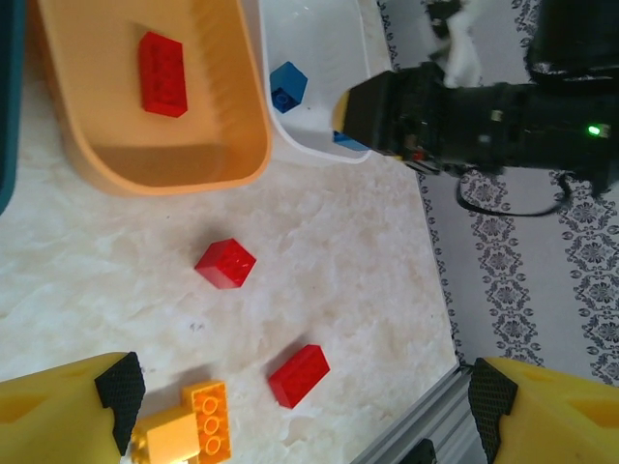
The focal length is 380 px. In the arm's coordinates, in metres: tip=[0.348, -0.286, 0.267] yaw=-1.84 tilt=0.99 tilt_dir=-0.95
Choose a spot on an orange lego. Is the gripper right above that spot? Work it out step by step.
Orange lego: at (205, 398)
Spot straight below the gripper: (60, 343)
Error right in the image ≈ 0.106 m
Error up in the image ≈ -0.045 m
Image right, in the arm's axes = (cos(yaw), sin(yaw)) = (cos(-1.84), sin(-1.84)) = (-0.266, -0.964)
Image up, in the arm's axes = (-sin(yaw), cos(yaw)) = (0.964, -0.266)
Move = error right × image right + error up × image up = 0.106 × (-0.266, -0.964) + (-0.045) × (0.964, -0.266) = (-0.072, -0.090) m
Target = tip + move = (0.348, -0.286) + (-0.072, -0.090) = (0.276, -0.376) m
Length of the move = √((-0.072)² + (-0.090)²) = 0.115 m
Lined up (within 0.02 m)? 0.115 ≥ 0.02, so no
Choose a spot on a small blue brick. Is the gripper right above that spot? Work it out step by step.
Small blue brick: at (288, 82)
Spot straight below the gripper: (60, 343)
Error right in the image ≈ 0.166 m
Error up in the image ≈ 0.273 m
Image right, in the arm's axes = (cos(yaw), sin(yaw)) = (cos(-1.84), sin(-1.84)) = (-0.266, -0.964)
Image up, in the arm's axes = (-sin(yaw), cos(yaw)) = (0.964, -0.266)
Move = error right × image right + error up × image up = 0.166 × (-0.266, -0.964) + 0.273 × (0.964, -0.266) = (0.219, -0.233) m
Target = tip + move = (0.348, -0.286) + (0.219, -0.233) = (0.567, -0.519) m
Length of the move = √(0.219² + (-0.233)²) = 0.320 m
Lined up (within 0.02 m)? 0.320 ≥ 0.02, so no
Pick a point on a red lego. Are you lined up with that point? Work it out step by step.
Red lego: at (162, 70)
Spot straight below the gripper: (60, 343)
Error right in the image ≈ 0.034 m
Error up in the image ≈ 0.225 m
Image right, in the arm's axes = (cos(yaw), sin(yaw)) = (cos(-1.84), sin(-1.84)) = (-0.266, -0.964)
Image up, in the arm's axes = (-sin(yaw), cos(yaw)) = (0.964, -0.266)
Move = error right × image right + error up × image up = 0.034 × (-0.266, -0.964) + 0.225 × (0.964, -0.266) = (0.208, -0.093) m
Target = tip + move = (0.348, -0.286) + (0.208, -0.093) = (0.556, -0.379) m
Length of the move = √(0.208² + (-0.093)²) = 0.228 m
Lined up (within 0.02 m)? 0.228 ≥ 0.02, so no
